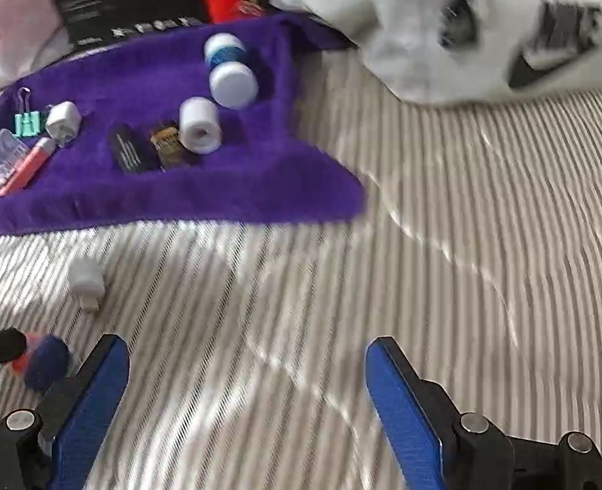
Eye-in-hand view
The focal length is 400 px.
1. The point at <195, 288> is how far from the camera?
22.5 centimetres
2. In this picture, how far from the camera is the point at <425, 242>?
22.7 centimetres
3. the point at <346, 115> further from lens than the point at <236, 362>
yes
4. Is it the point at <11, 262> or the point at <166, 479> that's farther from the camera?
the point at <11, 262>
5. What's the distance from my viewpoint to the point at <119, 117>?
32.4 centimetres
